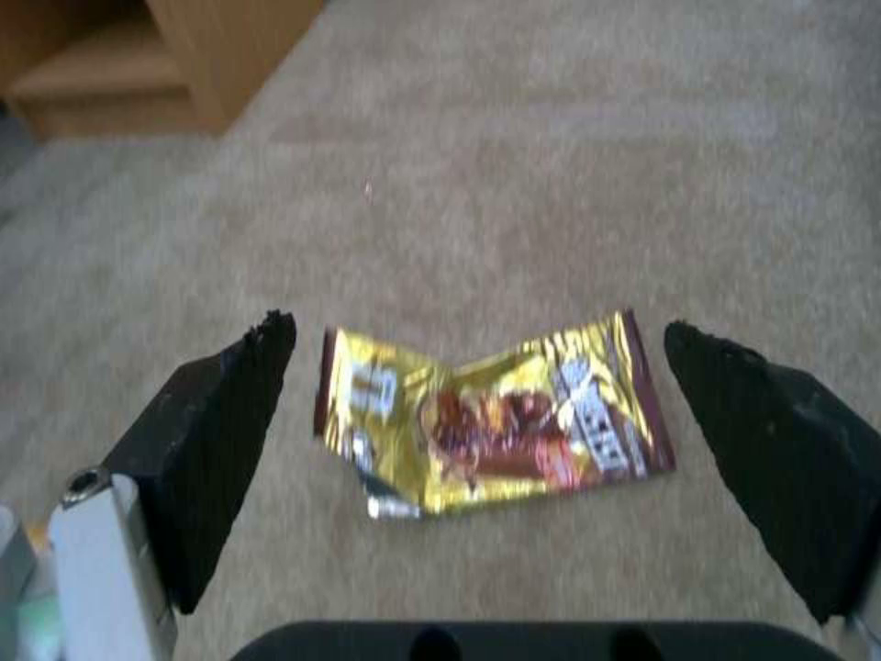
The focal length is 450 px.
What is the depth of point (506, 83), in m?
0.501
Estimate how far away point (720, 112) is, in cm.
39.4
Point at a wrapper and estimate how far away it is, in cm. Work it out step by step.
Position in the image: (486, 423)
Opposite edges: (314, 425), (659, 406)
Apparent size = sqrt((659 - 314)^2 + (425 - 406)^2) = 346 px
Actual size ≈ 19.7 cm
Distance from the camera = focal length * actual size / apparent size = 450 * 19.7 / 346 = 25.6 cm
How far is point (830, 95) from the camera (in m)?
0.373
